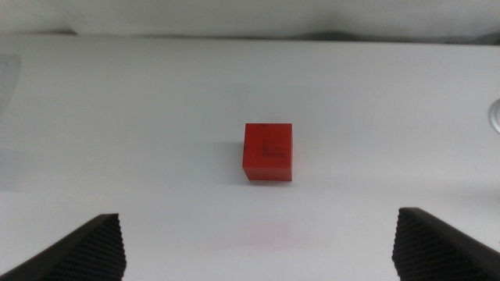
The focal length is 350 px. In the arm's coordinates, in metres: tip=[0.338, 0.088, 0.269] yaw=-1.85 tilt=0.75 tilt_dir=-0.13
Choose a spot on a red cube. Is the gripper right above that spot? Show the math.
Red cube: pixel (269, 152)
Spot straight below the gripper: (291, 269)
Offset right in the image ≈ -0.018 m
Offset up in the image ≈ 0.110 m
Image right, in the arm's axes = (cos(yaw), sin(yaw)) = (cos(-1.85), sin(-1.85)) = (-0.276, -0.961)
Image up, in the arm's axes = (-sin(yaw), cos(yaw)) = (0.961, -0.276)
Move = offset right × image right + offset up × image up = -0.018 × (-0.276, -0.961) + 0.110 × (0.961, -0.276) = (0.111, -0.013) m
New position = tip + move = (0.338, 0.088) + (0.111, -0.013) = (0.449, 0.075) m
Distance to move = √(0.111² + (-0.013)²) = 0.112 m
Lined up (within 0.02 m)? 0.112 ≥ 0.02, so no
